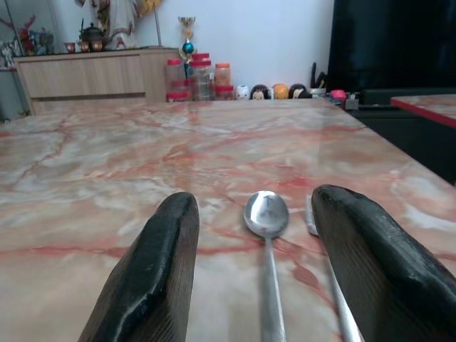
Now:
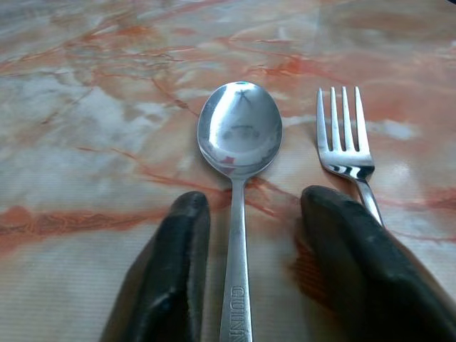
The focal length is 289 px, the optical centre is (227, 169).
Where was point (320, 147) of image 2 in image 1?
[308, 223]
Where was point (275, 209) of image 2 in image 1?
[284, 249]
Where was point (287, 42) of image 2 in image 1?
[291, 167]
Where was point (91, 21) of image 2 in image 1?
[164, 148]
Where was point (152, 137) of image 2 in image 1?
[217, 216]
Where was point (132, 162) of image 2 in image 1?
[208, 226]
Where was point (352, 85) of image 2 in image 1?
hidden
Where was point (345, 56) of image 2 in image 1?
[325, 177]
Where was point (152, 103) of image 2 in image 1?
[214, 198]
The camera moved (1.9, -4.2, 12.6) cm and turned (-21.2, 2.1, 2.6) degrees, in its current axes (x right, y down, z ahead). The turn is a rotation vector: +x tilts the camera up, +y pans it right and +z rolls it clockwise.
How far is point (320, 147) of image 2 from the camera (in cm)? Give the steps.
Same point in image 1: (308, 223)
Lens distortion: small
With the camera's turn undone = (308, 223) rotated by (21.2, -2.1, -2.6) degrees = (297, 111)
Disparity in y = 111 - 147 = -36 px
Pixels from centre = 111 - 169 = -58 px
Depth = (focal length * move down - pixels from centre * move ahead) / disparity = (289 * (-4.2) - (-58) * 12.6) / (-36) = (-1213.8 - (-730.8)) / (-36) = -483 / (-36) = 13.4 cm
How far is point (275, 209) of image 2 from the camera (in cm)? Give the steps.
Same point in image 1: (284, 249)
Lens distortion: small
With the camera's turn undone = (284, 249) rotated by (21.2, -2.1, -2.6) degrees = (272, 138)
Disparity in y = 138 - 209 = -71 px
Pixels from centre = 138 - 169 = -31 px
Depth = (focal length * move down - pixels from centre * move ahead) / disparity = (289 * (-4.2) - (-31) * 12.6) / (-71) = (-1213.8 - (-390.6)) / (-71) = -823.2 / (-71) = 11.6 cm
